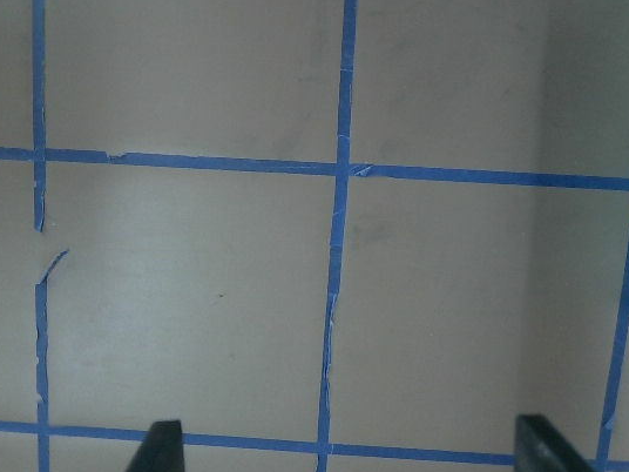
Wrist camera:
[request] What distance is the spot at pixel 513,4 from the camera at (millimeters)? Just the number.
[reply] 410
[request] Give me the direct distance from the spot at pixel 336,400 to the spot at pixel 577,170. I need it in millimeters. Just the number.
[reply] 273
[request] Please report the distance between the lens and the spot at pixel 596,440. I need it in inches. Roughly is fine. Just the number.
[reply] 18
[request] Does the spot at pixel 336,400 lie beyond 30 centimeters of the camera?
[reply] Yes
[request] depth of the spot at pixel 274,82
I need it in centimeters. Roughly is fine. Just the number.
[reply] 42
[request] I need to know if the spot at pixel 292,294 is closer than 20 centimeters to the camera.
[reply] No
